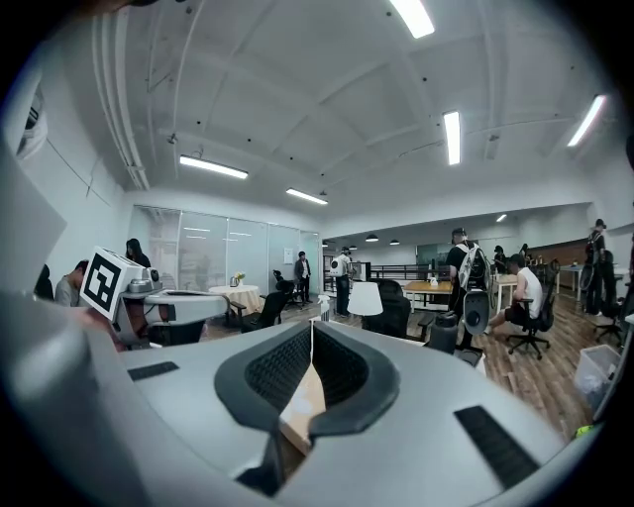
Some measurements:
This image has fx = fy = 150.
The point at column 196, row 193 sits 9.4 feet from the camera.
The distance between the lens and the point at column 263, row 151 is 9.5 feet.
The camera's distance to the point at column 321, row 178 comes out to 13.4 feet.
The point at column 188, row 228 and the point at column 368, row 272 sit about 13.6 feet from each other.
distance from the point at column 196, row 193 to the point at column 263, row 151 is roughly 6.0 feet
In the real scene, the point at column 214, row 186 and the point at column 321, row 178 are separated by 9.4 feet, point to point.
